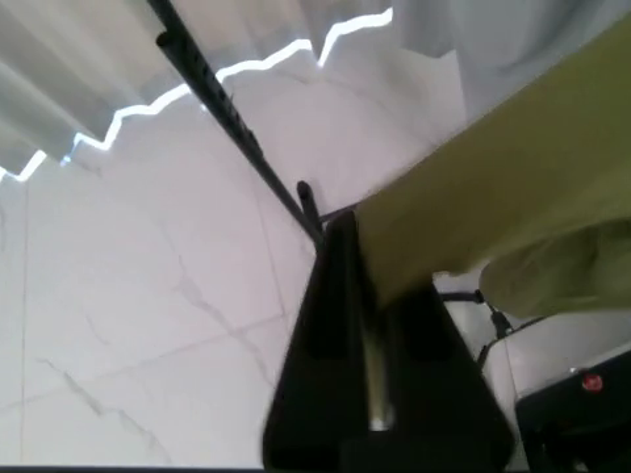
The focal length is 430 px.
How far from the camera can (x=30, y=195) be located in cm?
145.9

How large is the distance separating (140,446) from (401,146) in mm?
1056

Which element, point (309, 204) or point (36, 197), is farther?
point (36, 197)

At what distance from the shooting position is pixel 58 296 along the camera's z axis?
50.97 inches

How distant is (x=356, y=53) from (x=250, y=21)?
344mm

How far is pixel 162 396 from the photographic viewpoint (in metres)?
1.116

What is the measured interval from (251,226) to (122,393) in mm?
563

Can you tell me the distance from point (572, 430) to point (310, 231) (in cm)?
64.7

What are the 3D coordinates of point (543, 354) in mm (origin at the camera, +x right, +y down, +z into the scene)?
(395, 204, 730)

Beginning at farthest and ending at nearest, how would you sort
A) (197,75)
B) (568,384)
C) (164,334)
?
(164,334) → (568,384) → (197,75)

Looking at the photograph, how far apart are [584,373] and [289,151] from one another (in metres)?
0.931

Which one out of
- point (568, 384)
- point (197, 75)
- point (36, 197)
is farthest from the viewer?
point (36, 197)

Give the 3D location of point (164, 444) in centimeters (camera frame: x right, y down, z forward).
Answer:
(-37.5, 52.1, 106.9)

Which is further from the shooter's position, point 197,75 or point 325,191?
point 325,191

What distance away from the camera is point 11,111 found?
4.258 feet

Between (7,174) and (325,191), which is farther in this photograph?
(7,174)

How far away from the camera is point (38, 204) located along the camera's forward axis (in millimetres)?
1437

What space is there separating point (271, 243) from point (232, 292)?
0.561 ft

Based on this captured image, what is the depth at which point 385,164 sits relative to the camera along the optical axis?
121.4 centimetres

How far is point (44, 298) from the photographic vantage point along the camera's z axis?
1.304 metres

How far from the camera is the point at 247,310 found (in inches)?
45.15

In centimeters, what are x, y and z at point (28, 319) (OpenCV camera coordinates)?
(-86.2, 25.1, 129.0)

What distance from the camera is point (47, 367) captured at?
3.996 ft
